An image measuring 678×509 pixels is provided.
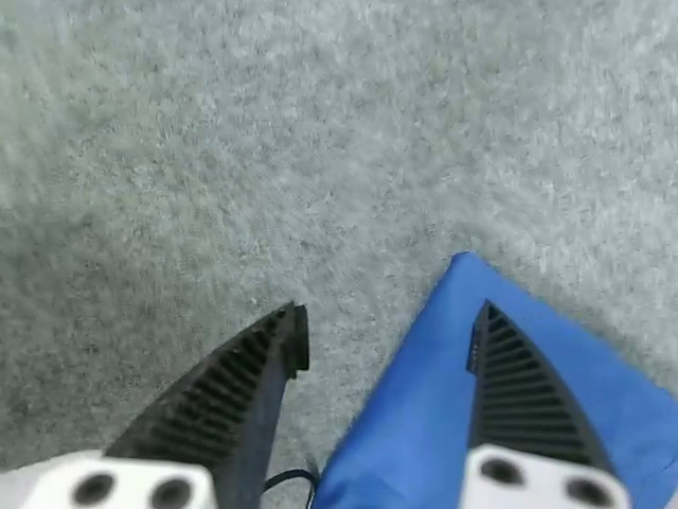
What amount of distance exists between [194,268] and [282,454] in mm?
102

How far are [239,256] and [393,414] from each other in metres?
0.107

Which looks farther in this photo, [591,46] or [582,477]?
[591,46]

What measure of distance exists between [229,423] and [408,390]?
0.522ft

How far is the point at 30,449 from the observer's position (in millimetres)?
220

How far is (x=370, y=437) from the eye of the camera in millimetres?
236

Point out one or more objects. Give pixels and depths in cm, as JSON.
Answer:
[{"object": "blue shirt", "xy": [425, 425], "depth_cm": 23.4}]

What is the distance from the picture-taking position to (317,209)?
22.9 centimetres

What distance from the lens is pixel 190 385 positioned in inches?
3.85

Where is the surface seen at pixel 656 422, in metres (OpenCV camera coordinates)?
(0.158, 0.085, 0.234)

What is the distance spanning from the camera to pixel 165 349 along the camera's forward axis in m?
0.224

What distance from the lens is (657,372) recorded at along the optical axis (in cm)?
27.5

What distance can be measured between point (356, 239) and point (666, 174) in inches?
6.89

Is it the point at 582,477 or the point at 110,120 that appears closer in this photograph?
the point at 582,477

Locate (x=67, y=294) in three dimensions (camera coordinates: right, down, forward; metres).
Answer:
(-0.118, 0.021, 0.215)

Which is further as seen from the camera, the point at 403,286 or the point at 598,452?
the point at 403,286

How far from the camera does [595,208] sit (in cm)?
25.7

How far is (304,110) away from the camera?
0.228m
